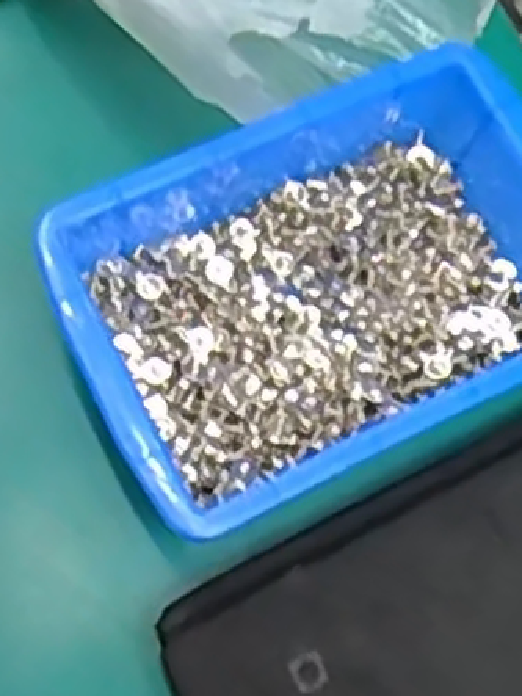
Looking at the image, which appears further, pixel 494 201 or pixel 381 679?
pixel 494 201

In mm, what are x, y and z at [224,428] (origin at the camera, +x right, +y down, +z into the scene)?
(-11, 23, 327)

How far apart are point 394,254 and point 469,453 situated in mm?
66

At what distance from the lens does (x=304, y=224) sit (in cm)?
35.6

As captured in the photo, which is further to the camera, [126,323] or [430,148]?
[430,148]

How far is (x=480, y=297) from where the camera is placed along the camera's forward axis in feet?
1.153

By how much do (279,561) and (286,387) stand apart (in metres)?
0.051

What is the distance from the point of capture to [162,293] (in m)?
0.334

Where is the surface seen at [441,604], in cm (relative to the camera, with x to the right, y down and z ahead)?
(4.7, 6.7, 30.9)

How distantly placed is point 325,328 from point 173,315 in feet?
0.160

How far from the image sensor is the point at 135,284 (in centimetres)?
33.0

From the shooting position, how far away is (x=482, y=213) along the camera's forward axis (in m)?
0.359

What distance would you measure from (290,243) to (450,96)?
6.6 centimetres

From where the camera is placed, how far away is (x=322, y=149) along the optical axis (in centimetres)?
35.6

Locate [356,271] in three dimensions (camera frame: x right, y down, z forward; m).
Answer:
(0.030, -0.024, 0.356)

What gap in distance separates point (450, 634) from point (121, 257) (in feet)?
0.452

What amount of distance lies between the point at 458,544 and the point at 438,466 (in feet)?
0.094

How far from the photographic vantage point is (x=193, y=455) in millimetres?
322

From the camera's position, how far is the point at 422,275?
1.173 ft

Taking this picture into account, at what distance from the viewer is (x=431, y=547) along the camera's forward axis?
1.030ft

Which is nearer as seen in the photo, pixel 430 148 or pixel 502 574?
pixel 502 574
